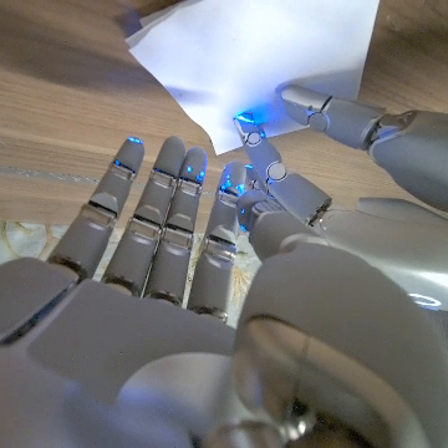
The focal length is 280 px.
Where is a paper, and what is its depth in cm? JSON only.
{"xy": [225, 50], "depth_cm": 15.0}
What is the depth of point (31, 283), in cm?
6.8
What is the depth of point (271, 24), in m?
0.137
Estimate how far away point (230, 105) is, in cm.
19.3
